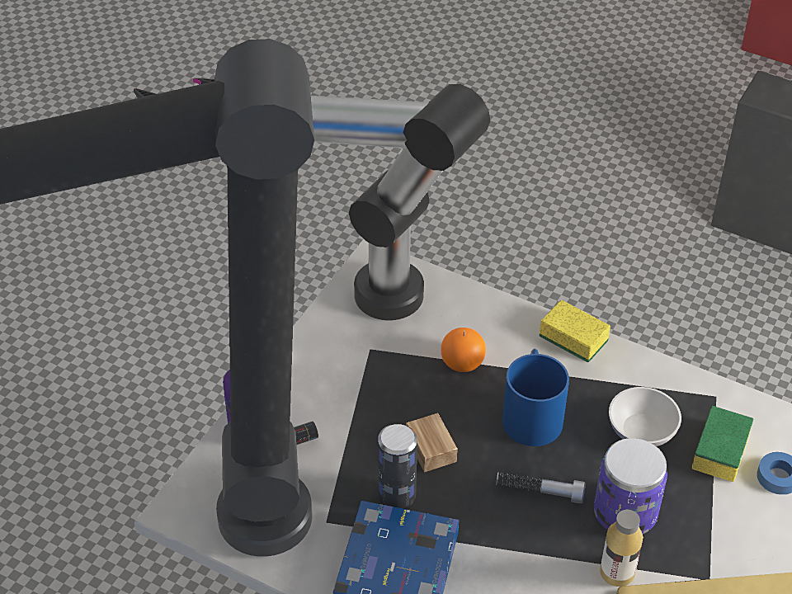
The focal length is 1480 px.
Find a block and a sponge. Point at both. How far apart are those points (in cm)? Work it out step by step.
Block: pixel (433, 442), depth ≈ 210.8 cm
Sponge: pixel (722, 443), depth ≈ 210.2 cm
Gap in the image plane ≈ 41.1 cm
Depth gap = 210.8 - 210.2 = 0.6 cm
Distance = sqrt(gap in the image plane^2 + depth gap^2) = sqrt(41.1^2 + 0.6^2) = 41.1 cm
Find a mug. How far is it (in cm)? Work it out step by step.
Pixel: (530, 413)
Opposite edges: (528, 444), (541, 354)
Apparent size = sqrt((541 - 528)^2 + (444 - 354)^2) = 91 px
True size ≈ 13.3 cm
Depth = focal length * true size / apparent size = 1480 * 13.3 / 91 = 216.3 cm
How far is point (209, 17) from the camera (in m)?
3.928
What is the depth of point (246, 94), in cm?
147.3
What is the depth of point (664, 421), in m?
2.167
